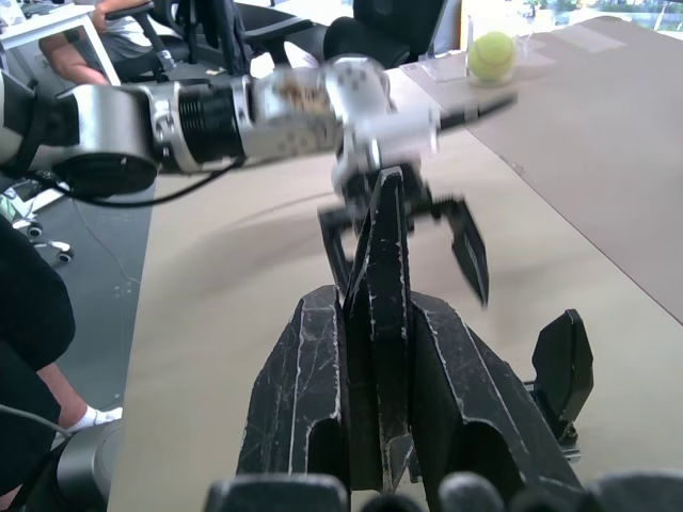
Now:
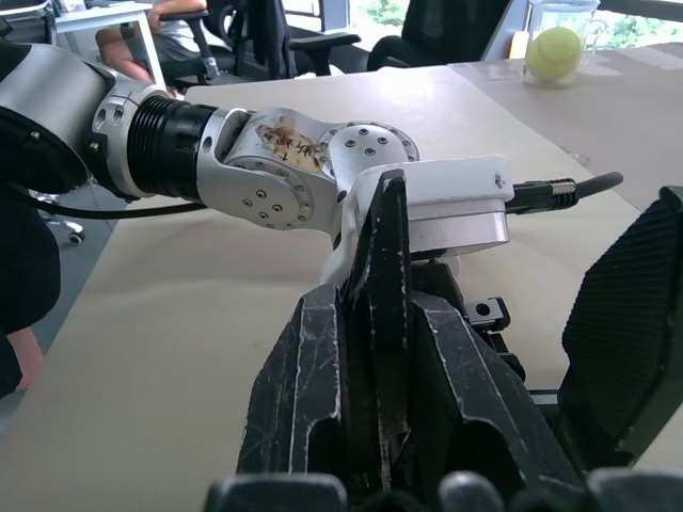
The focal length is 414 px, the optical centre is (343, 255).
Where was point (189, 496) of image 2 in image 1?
hidden
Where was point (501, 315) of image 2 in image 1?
hidden
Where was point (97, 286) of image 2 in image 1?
[140, 348]
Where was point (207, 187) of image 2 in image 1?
moved
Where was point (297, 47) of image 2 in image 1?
[251, 39]
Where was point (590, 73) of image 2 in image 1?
[527, 64]
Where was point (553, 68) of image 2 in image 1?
[492, 70]
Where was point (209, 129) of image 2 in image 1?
moved
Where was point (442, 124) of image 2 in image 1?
hidden
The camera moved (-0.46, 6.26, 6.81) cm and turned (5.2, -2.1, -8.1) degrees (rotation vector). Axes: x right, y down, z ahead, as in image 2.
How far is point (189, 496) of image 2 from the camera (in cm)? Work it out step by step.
Match in image 1: hidden, so can't triangulate
Estimated depth ~ 15.7 cm
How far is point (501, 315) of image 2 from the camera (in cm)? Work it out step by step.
Match in image 1: hidden, so can't triangulate
Estimated depth ~ 15.4 cm
